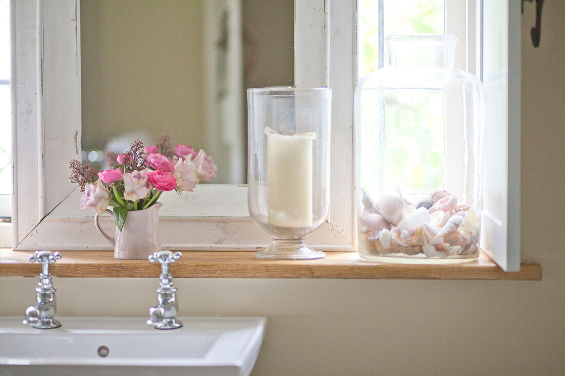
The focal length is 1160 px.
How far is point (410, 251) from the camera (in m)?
1.808
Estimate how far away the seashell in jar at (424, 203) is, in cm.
183.8
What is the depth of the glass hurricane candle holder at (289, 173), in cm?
187.0
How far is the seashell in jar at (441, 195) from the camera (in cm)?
184.3
